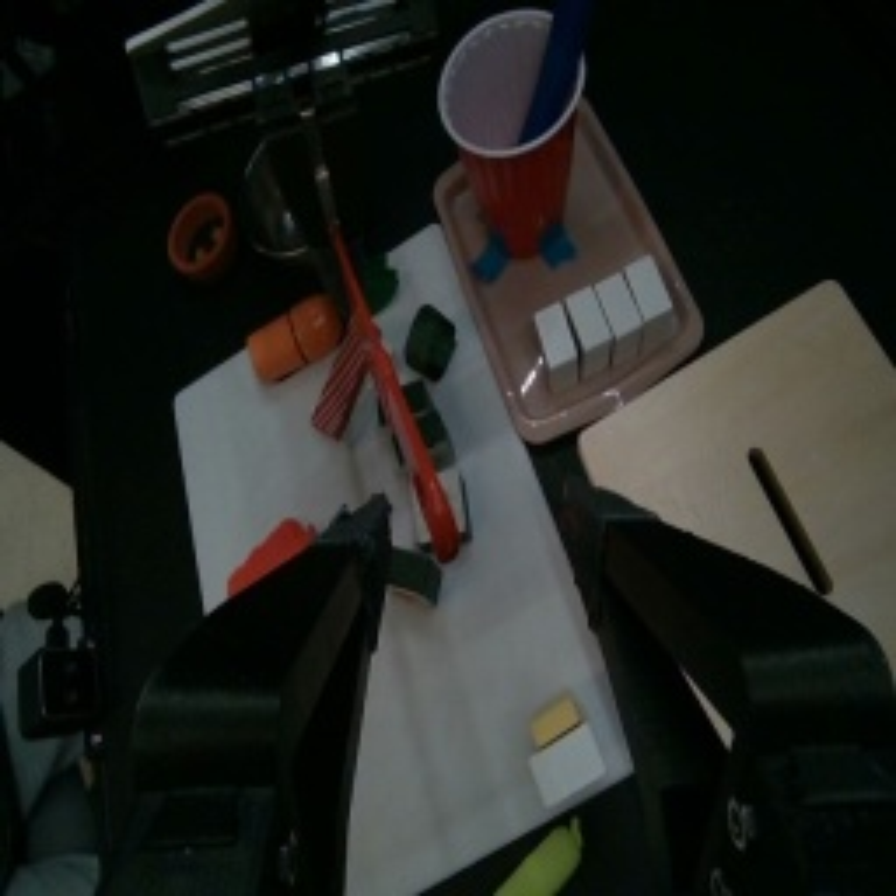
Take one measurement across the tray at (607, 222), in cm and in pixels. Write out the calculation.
Actual size ≈ 14.6 cm
Edges: (474, 317), (656, 229)
Size in pixels = √((656 − 474)² + (317 − 229)²) = 202 px
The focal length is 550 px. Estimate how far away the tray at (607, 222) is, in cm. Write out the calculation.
Distance from the camera = focal length × actual size ÷ size in pixels = 550 × 14.6 ÷ 202 = 39.8 cm
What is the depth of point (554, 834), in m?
0.32
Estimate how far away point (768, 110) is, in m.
0.43
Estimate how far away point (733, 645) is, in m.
0.07
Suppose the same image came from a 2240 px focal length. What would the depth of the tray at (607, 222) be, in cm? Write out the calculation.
Distance from the camera = focal length × actual size ÷ size in pixels = 2240 × 14.6 ÷ 202 = 161.9 cm
